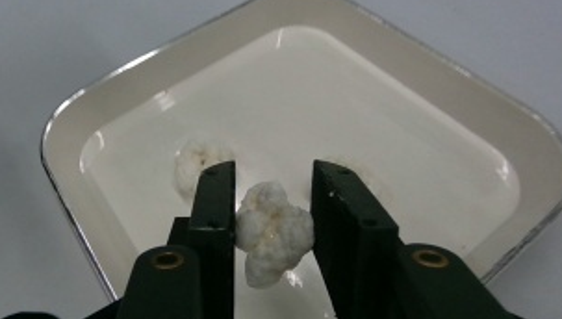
- Find the distance between the tray floor at column 405, row 132 and the camera. Answer in inches. No need to be exact. Don't use digits.
- Seven inches
- Checking: how far is the spot at pixel column 449, row 223 from my camera right now, in inches? No need to be exact. Don't use digits.
- Six inches
- Say the depth of the spot at pixel column 401, row 143. Answer in inches. No need to be exact. Don't use digits.
- Six inches
- What's the distance from my viewpoint to the spot at pixel column 110, row 25, in inches? No need to be exact. Don't use digits.
- Nine inches
- Tell me the distance from the viewpoint to the spot at pixel column 533, row 169. Answer in inches. No need to be exact. Don't use digits.
- Six inches
- Could you check if the spot at pixel column 153, row 147 is closer to the camera than 9.1 inches?
- Yes
